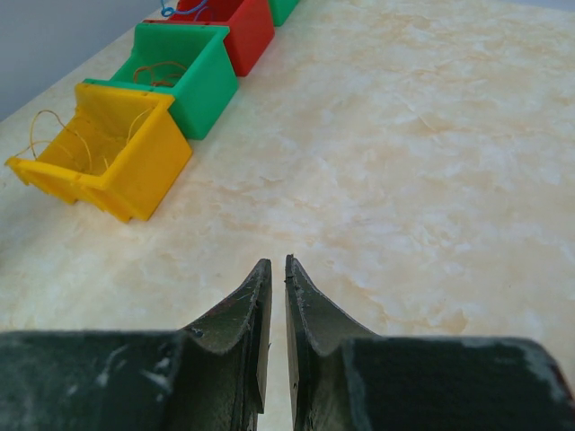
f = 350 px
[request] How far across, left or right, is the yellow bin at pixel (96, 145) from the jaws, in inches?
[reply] About 9.6 in to the left, I think.
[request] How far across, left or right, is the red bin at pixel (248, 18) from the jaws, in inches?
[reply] About 1.7 in to the left, I think.
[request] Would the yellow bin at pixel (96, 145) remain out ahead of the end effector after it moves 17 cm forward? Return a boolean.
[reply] true
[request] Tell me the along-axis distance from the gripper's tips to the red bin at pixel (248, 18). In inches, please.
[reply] Approximately 15.6 in.
